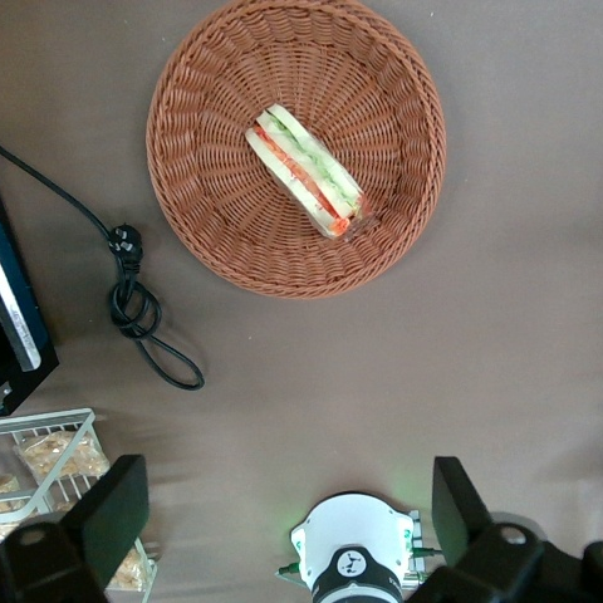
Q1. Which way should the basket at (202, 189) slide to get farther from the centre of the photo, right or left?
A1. Left

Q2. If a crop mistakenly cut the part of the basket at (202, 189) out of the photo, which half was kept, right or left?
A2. Right

